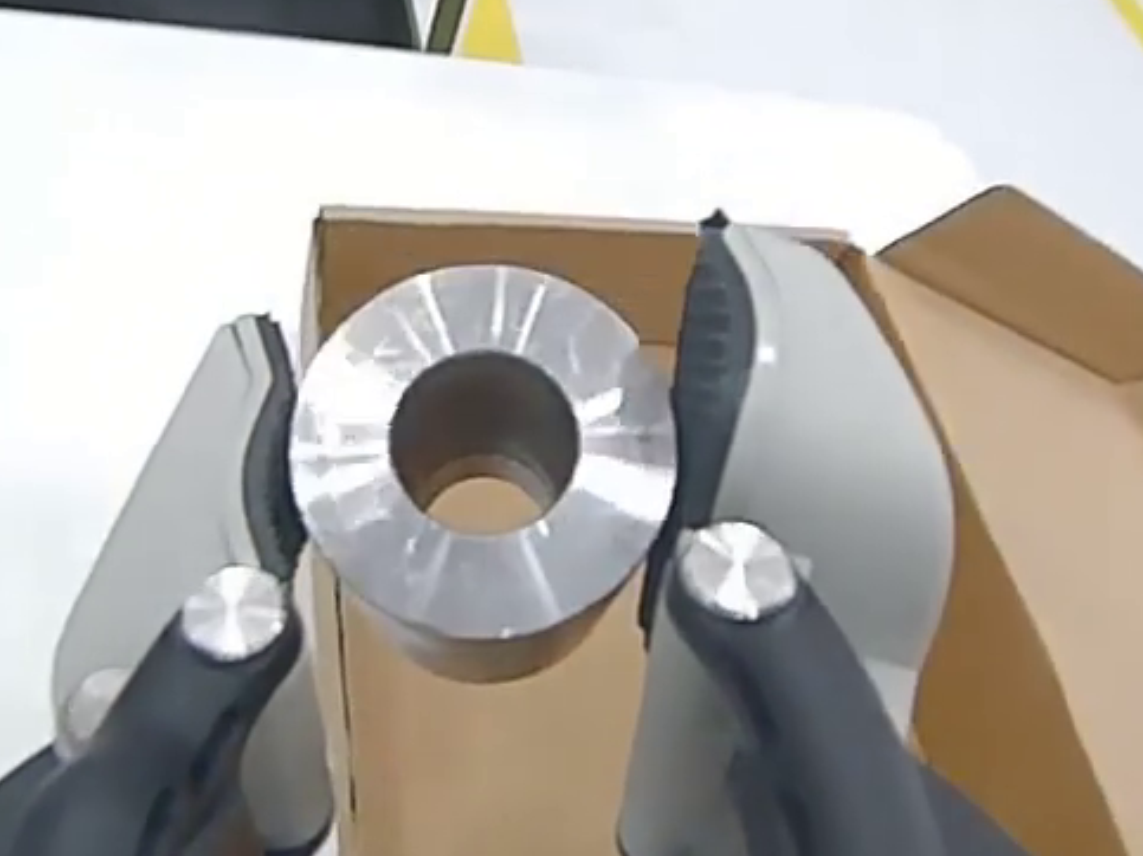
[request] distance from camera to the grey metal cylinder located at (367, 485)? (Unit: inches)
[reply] 4.2 inches
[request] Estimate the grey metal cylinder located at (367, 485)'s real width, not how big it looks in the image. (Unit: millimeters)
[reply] 38 millimeters
